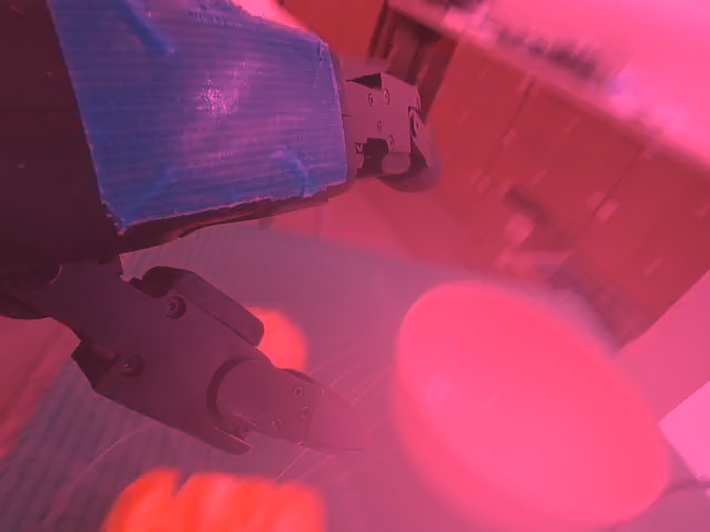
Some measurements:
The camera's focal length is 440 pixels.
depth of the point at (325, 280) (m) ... 0.48
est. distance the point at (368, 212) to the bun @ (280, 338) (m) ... 1.85
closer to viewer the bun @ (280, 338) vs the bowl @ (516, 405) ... bun
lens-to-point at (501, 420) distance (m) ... 0.38
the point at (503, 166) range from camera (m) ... 2.18
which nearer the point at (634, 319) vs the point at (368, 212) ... point at (634, 319)
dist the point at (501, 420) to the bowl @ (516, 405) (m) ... 0.02
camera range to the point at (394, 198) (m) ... 2.39
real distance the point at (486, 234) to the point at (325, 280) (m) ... 1.80
